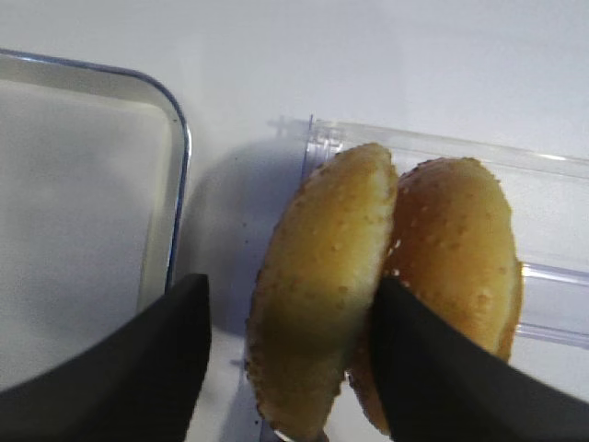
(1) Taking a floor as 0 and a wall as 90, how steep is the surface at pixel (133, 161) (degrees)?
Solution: 1
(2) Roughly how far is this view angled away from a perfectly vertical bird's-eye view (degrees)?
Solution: 8
